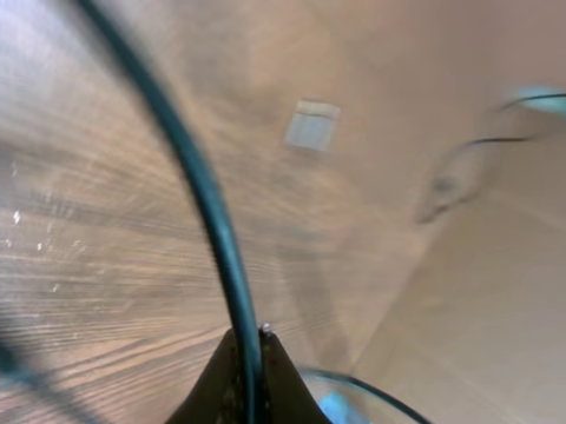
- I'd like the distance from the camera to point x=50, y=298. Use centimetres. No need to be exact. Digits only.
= 18
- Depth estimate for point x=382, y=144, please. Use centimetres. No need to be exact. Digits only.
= 37
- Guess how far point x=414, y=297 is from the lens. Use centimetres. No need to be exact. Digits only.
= 91
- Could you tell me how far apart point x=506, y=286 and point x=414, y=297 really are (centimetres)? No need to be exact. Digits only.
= 19
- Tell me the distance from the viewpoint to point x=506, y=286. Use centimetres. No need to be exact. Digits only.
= 83
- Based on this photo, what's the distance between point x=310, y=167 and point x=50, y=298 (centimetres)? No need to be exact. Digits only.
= 19
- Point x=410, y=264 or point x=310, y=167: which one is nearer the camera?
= point x=310, y=167
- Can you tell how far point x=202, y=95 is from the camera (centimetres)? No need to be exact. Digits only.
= 19
